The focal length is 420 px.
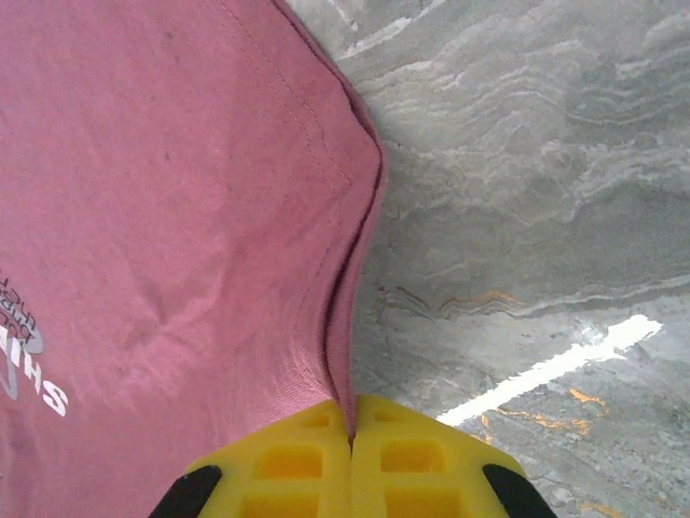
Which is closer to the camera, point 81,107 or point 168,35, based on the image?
point 168,35

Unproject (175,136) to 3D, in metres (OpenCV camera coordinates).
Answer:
(-0.072, -0.052, 0.177)

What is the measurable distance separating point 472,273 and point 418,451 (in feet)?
0.238

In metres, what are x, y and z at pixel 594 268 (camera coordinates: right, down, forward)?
(0.068, 0.002, 0.115)

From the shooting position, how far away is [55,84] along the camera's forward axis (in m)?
0.210

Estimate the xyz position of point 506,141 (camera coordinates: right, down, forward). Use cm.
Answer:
(4.4, -3.3, 11.7)

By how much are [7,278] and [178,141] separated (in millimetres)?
236

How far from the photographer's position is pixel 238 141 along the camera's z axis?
0.160 meters

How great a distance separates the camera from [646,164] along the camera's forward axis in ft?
0.336

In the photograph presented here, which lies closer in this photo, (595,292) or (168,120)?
(595,292)

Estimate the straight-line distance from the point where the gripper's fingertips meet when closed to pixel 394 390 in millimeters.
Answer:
73

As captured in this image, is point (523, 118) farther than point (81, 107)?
No

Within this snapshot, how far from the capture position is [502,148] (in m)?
0.118

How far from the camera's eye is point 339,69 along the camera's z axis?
0.134m

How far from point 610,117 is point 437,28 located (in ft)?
0.168

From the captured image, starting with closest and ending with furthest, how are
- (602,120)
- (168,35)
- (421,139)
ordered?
(602,120) < (421,139) < (168,35)

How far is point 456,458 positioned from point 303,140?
0.112 metres

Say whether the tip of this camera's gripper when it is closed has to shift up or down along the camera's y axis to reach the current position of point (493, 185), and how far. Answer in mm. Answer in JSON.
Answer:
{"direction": "up", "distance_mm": 57}

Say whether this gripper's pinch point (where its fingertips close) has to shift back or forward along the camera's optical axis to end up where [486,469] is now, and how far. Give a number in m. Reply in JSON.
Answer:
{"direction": "back", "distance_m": 0.032}

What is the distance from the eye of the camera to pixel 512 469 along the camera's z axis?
0.204 feet

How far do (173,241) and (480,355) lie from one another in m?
0.145

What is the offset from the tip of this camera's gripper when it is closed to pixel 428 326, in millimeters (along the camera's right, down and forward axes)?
(28, -12, 53)

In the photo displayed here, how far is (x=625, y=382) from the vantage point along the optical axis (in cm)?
12.0

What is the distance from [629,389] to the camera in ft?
0.393

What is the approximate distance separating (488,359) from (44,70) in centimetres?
24.8

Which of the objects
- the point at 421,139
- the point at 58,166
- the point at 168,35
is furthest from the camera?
the point at 58,166

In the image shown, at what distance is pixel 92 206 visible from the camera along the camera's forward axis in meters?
0.228
